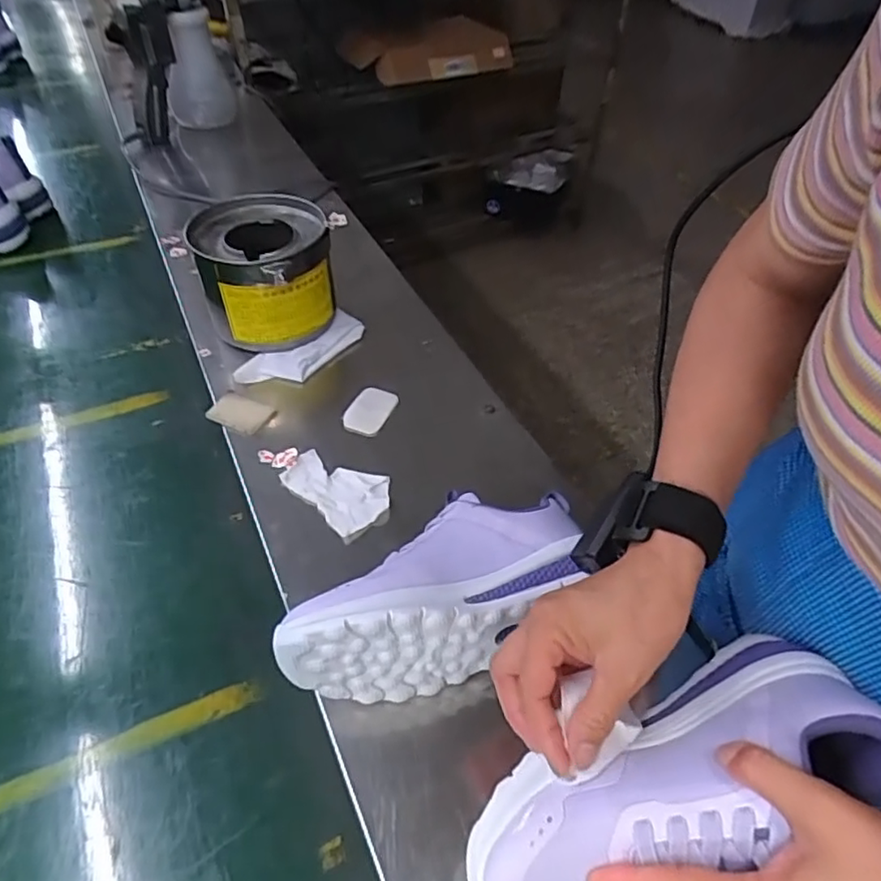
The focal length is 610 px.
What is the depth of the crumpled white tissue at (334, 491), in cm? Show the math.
Endpoints: (303, 453), (380, 524)
Real size ~ 9.3 cm
Size in the image = sqrt((380 - 303)**2 + (524 - 453)**2) = 105 px
Depth = focal length * real size / size in the image = 610 * 9.3 / 105 = 54.0 cm
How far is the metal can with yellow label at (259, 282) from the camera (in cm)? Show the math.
Endpoints: (259, 193), (259, 352)
Real size ~ 17.3 cm
Size in the image = 352 - 193 = 159 px
Depth = focal length * real size / size in the image = 610 * 17.3 / 159 = 66.4 cm
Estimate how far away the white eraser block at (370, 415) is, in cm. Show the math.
Endpoints: (383, 390), (354, 433)
Real size ~ 5.2 cm
Size in the image = sqrt((383 - 354)**2 + (433 - 390)**2) = 52 px
Depth = focal length * real size / size in the image = 610 * 5.2 / 52 = 61.0 cm
